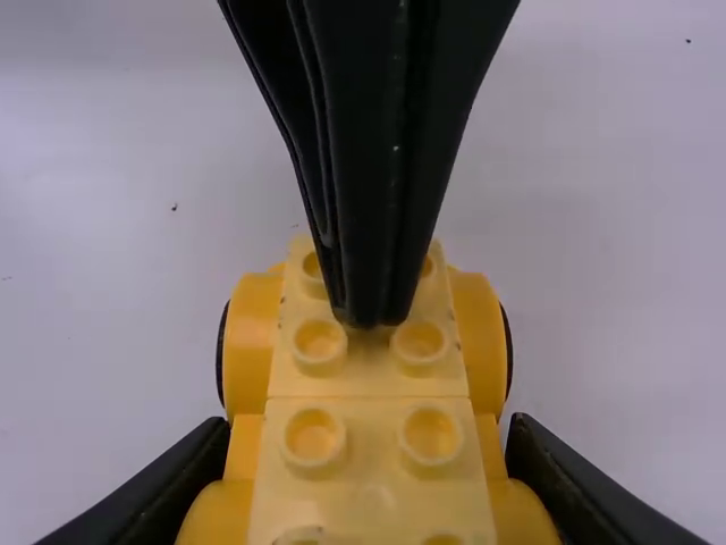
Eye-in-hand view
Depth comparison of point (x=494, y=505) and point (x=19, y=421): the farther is point (x=19, y=421).
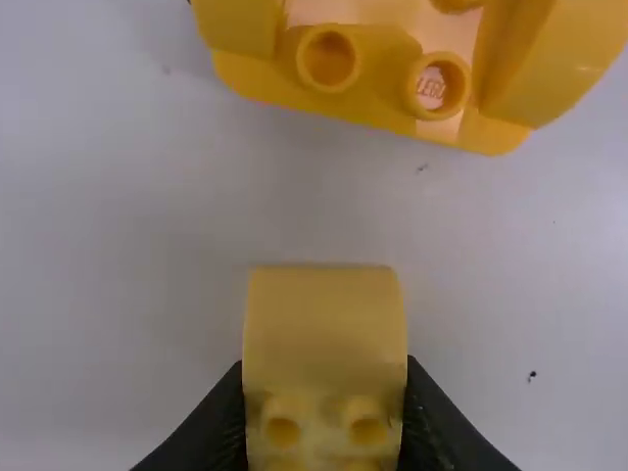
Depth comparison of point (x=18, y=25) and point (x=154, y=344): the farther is point (x=154, y=344).
